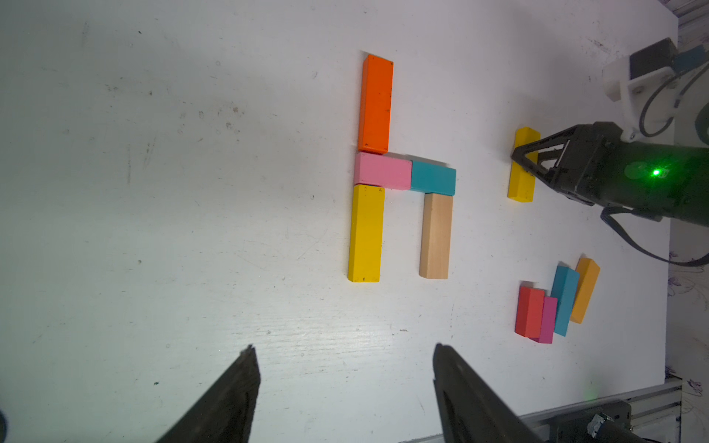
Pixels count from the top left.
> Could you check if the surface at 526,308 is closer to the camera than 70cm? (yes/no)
Yes.
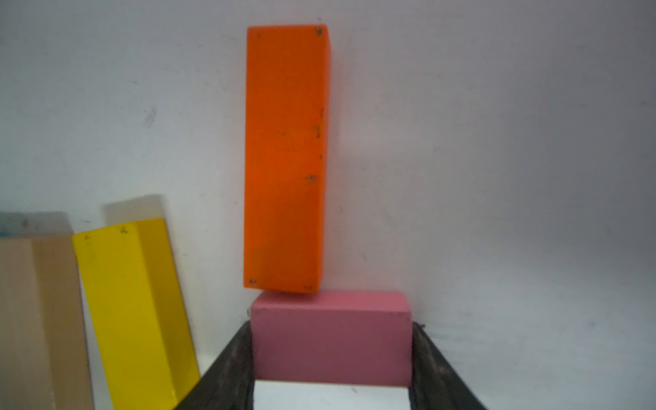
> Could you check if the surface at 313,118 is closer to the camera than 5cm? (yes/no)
No.
